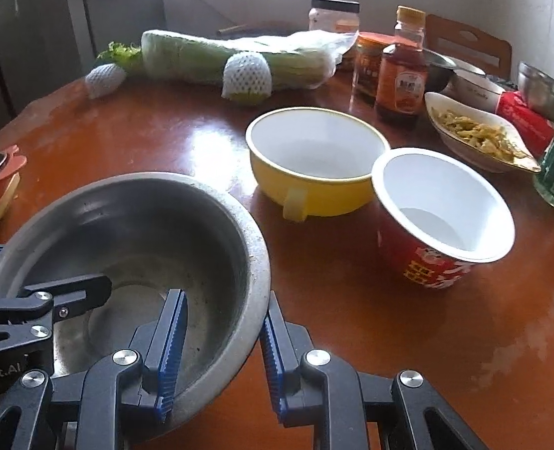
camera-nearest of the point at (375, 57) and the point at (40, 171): The point at (40, 171)
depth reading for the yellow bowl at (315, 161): 27.4 cm
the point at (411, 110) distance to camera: 34.1 cm
